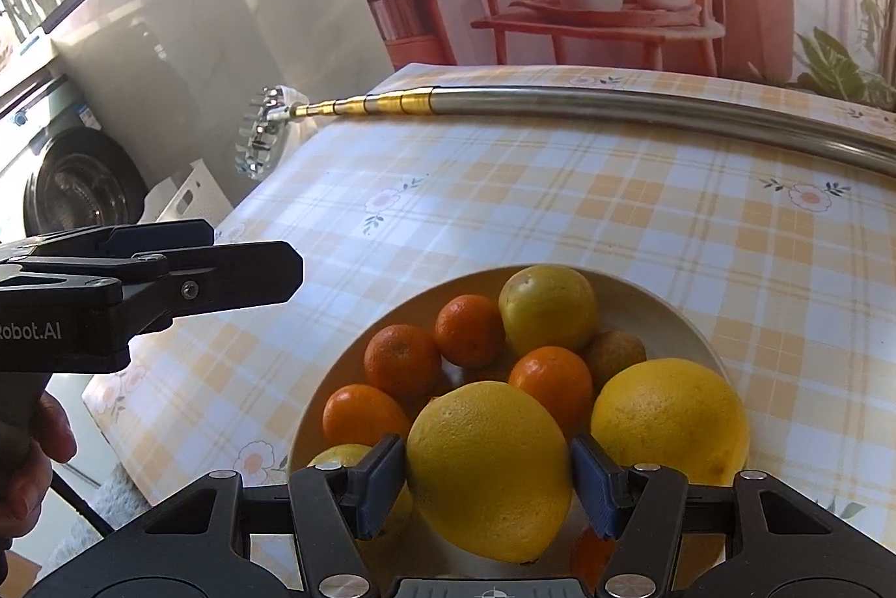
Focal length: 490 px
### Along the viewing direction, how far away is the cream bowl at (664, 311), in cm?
Roughly 24.6 centimetres.

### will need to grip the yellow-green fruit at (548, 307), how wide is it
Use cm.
Roughly 3.9 centimetres.

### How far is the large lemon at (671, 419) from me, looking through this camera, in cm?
Roughly 16.5 centimetres.

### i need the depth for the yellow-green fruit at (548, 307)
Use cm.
Roughly 18.8 centimetres.

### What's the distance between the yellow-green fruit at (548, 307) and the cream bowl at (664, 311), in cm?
Roughly 9.1 centimetres.

